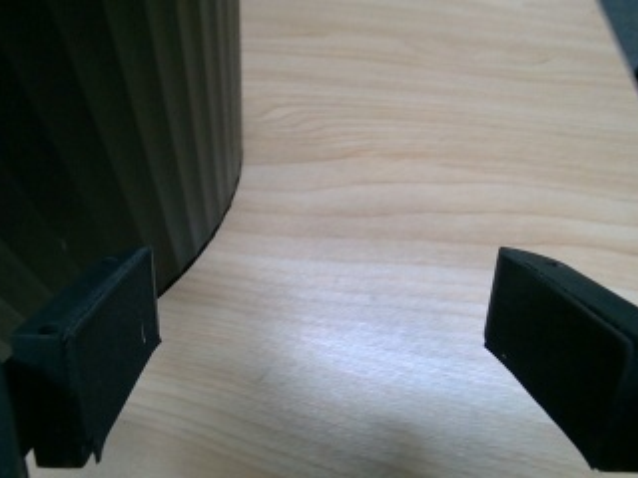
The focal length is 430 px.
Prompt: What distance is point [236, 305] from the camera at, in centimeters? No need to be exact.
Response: ~14 centimeters

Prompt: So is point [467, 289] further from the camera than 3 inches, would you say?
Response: yep

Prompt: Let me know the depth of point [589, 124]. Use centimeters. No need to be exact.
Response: ~21 centimeters

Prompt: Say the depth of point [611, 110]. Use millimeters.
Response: ~217 millimeters

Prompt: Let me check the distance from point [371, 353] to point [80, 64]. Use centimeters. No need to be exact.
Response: ~11 centimeters

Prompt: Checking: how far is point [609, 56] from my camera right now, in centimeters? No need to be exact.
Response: ~25 centimeters

